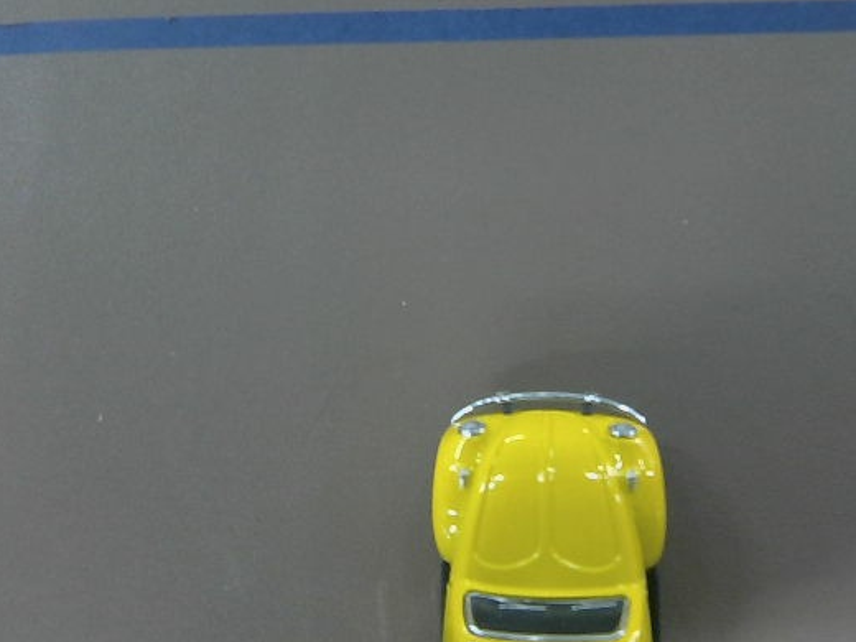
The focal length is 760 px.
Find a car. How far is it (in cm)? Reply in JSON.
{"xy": [547, 481], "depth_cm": 13.8}
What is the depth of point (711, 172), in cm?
20.4
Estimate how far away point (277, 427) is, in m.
0.187
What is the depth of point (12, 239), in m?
0.201
